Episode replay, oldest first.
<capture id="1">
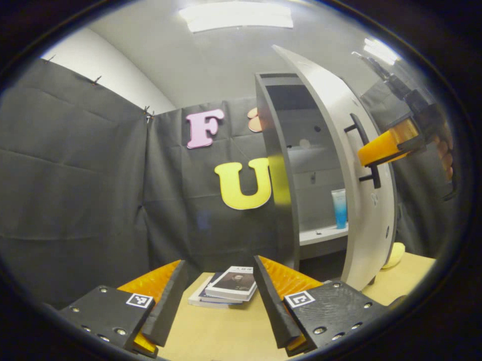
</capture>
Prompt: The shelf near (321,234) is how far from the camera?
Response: Approx. 410mm

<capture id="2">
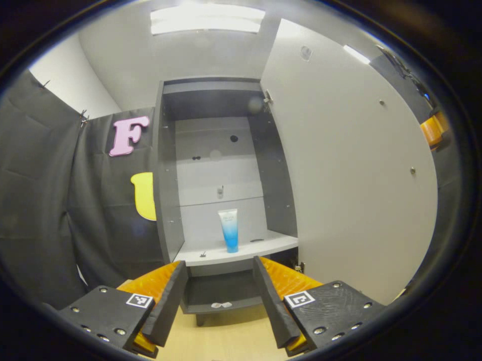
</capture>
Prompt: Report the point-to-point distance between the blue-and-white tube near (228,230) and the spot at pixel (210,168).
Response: Approx. 373mm

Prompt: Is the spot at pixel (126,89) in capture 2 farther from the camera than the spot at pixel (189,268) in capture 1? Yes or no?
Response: Yes

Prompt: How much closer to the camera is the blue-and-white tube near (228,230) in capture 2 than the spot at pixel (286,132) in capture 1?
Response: 348mm

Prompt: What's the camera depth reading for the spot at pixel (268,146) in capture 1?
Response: Approx. 641mm

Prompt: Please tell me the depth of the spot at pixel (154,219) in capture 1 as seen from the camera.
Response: Approx. 887mm

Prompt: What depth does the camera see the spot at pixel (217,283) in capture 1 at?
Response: Approx. 522mm

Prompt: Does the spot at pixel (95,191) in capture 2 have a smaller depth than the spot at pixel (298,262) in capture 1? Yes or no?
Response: No

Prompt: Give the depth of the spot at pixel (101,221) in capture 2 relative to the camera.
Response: Approx. 654mm

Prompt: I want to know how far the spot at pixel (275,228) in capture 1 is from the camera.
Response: Approx. 871mm

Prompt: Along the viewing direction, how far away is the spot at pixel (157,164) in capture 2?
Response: Approx. 350mm

